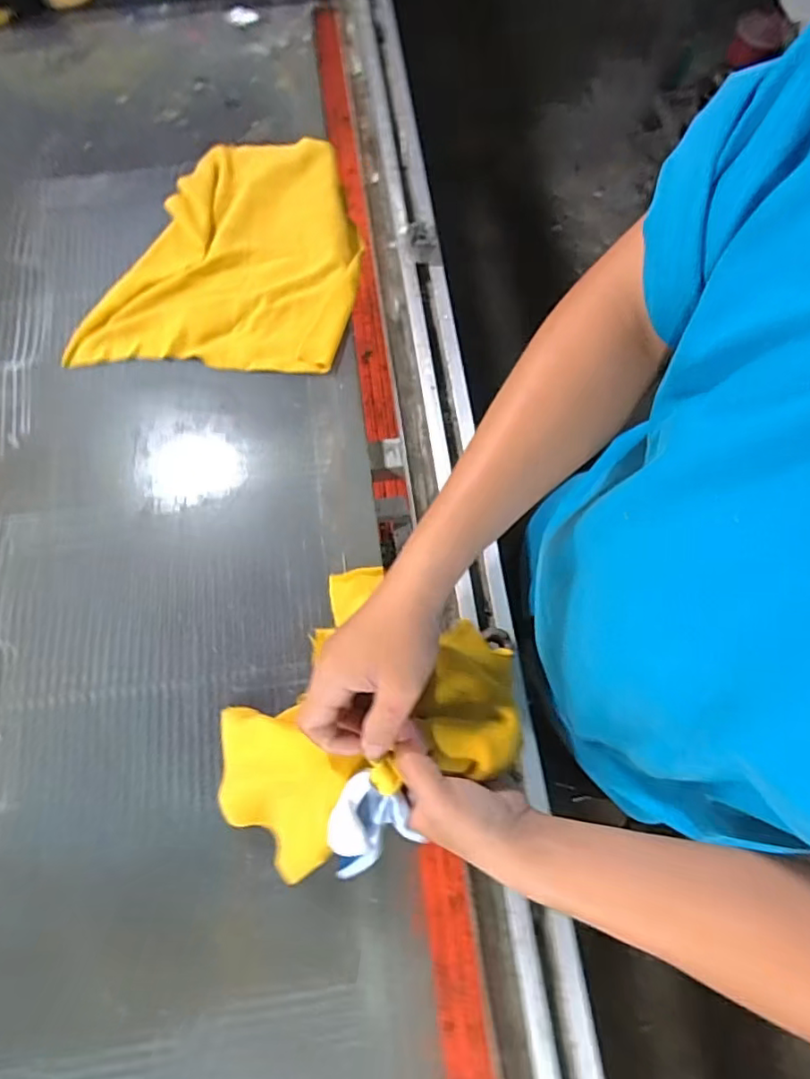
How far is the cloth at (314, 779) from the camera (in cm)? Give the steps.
Edges: (476, 628), (278, 875)
Physical size: about 26.8 cm
Size in the image = sqrt((476 - 278)^2 + (875 - 628)^2) = 317 px
Focal length: about 560 px
Depth = focal length * physical size / size in the image = 560 * 26.8 / 317 = 47.3 cm
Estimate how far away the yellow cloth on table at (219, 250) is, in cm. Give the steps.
Edges: (73, 331), (345, 331)
Physical size: about 34.8 cm
Size in the image = 345 - 73 = 272 px
Depth = focal length * physical size / size in the image = 560 * 34.8 / 272 = 71.6 cm
